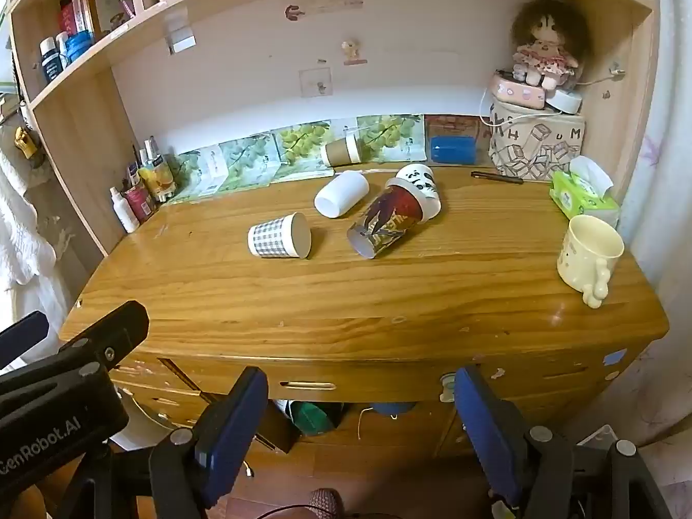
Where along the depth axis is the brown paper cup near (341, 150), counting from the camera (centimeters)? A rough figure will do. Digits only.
66

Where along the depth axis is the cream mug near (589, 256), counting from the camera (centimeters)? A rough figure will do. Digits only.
33

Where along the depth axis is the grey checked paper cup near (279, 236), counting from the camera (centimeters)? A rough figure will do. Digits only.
45

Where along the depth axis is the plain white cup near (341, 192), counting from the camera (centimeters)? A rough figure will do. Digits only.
53

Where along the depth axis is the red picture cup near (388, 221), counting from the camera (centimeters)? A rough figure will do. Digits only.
44

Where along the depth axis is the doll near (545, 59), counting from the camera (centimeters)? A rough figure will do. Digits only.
42

